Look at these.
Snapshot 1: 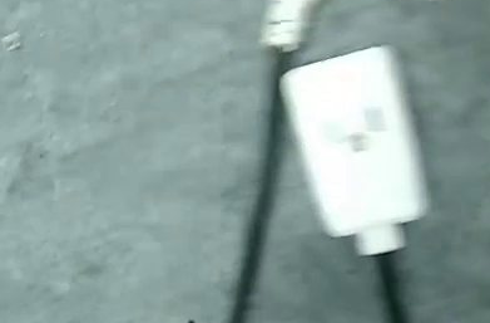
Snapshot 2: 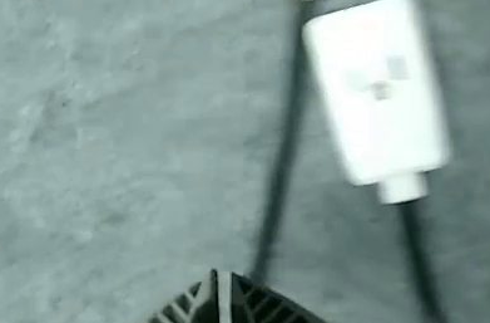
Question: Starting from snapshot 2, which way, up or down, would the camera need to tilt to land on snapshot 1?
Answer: up

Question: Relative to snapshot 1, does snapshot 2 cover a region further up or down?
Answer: down

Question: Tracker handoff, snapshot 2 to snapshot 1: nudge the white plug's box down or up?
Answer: down

